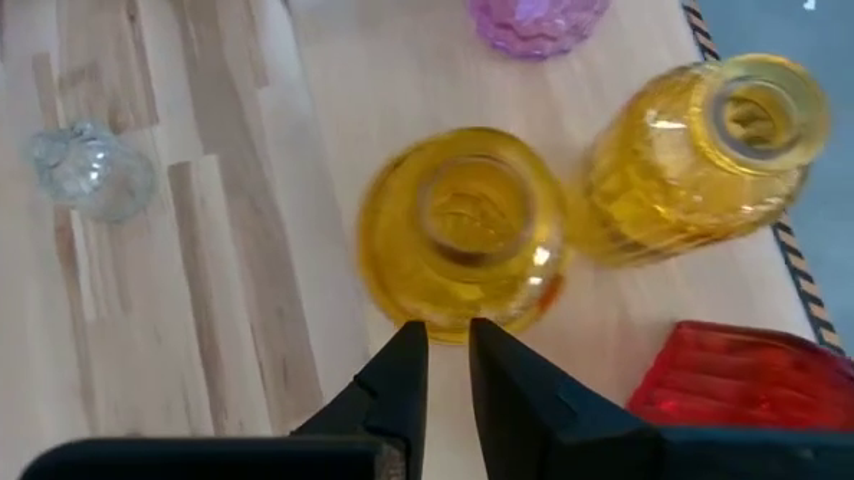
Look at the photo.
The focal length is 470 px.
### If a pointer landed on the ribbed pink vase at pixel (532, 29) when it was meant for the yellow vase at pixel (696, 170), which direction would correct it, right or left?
Right.

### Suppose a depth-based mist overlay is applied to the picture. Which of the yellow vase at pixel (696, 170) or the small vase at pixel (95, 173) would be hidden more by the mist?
The small vase.

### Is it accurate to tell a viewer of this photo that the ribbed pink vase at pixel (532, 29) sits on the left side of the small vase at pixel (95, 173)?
No.

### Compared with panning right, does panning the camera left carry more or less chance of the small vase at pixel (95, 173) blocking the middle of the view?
More.

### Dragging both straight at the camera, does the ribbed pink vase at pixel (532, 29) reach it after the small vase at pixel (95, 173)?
No.

